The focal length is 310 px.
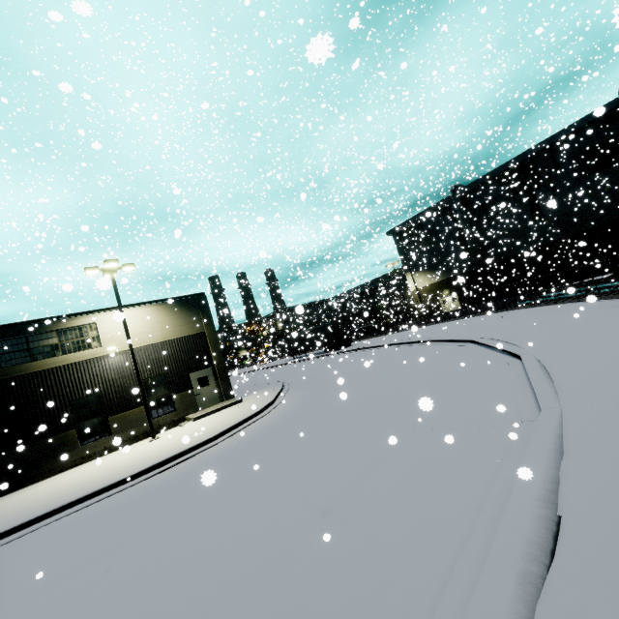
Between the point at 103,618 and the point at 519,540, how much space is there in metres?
5.66

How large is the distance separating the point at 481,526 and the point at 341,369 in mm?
18474

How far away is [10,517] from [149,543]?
745cm

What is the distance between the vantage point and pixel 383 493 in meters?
5.46

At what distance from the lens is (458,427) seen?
720cm

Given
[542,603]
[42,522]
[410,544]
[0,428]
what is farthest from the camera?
[0,428]

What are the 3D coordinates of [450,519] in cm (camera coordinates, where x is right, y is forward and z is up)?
(197, 434, -295)

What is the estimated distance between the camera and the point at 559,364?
8602mm

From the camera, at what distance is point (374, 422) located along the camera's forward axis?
933 cm

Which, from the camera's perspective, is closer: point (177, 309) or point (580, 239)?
point (177, 309)

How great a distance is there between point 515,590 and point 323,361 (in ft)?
100

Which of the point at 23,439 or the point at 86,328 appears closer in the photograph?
the point at 23,439

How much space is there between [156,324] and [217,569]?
17.6 m

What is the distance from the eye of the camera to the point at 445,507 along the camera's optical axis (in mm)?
4629

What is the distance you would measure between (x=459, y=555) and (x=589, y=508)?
1541mm

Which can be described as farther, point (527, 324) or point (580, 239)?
point (580, 239)

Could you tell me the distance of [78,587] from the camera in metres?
5.36

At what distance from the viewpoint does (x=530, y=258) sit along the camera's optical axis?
37781 mm

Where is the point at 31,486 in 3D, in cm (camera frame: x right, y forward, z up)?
(-1336, 1487, -848)

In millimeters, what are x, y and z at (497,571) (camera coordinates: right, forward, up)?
(1827, 3006, -2541)

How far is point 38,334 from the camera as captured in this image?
16.7 meters

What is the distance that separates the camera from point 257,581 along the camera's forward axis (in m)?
4.25

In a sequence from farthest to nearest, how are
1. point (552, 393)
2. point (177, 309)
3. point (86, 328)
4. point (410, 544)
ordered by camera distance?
point (177, 309)
point (86, 328)
point (552, 393)
point (410, 544)
